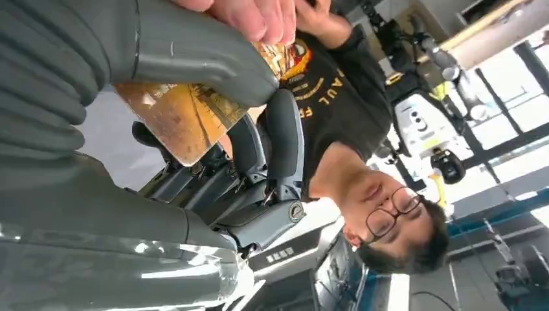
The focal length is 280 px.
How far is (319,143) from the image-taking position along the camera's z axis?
692mm

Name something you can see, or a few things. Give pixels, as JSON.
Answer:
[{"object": "gold-brown printed card", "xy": [181, 113]}]
